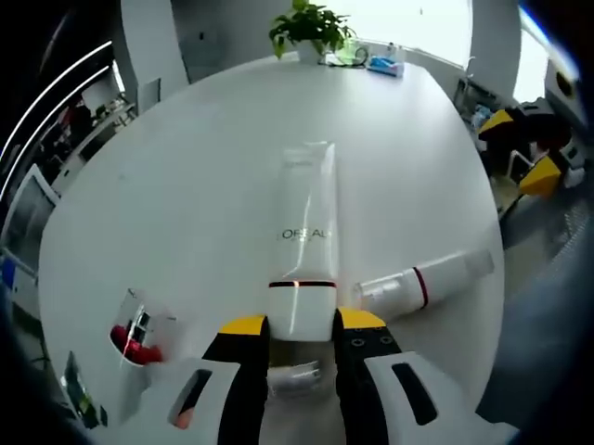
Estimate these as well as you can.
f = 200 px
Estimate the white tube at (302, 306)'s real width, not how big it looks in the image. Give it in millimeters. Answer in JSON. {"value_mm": 38}
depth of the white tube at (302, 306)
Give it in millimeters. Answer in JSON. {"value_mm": 99}
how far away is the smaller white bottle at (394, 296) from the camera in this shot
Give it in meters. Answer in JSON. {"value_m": 0.101}
